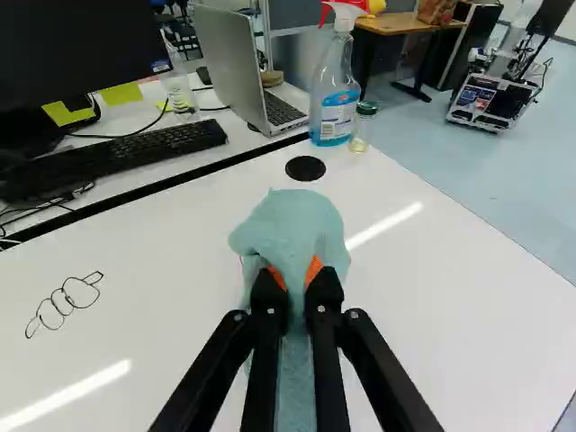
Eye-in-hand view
From where the picture was taken, the surface at x=423, y=29 is about 173 cm away.
From where the picture was taken, the surface at x=69, y=26 is about 34 cm away.
From where the picture was taken, the surface at x=317, y=83 is about 44 cm away.
From where the picture was taken, the surface at x=504, y=239 is about 36 cm away.
From where the picture was taken, the surface at x=159, y=357 is about 26 cm away.
From where the picture was taken, the surface at x=481, y=362 is about 25 cm away.
